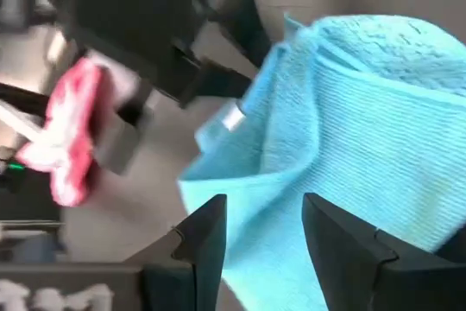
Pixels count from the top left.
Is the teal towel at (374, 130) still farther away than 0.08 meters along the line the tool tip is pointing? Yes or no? No
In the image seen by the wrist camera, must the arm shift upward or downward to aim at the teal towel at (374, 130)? Up
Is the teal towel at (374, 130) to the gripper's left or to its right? Right
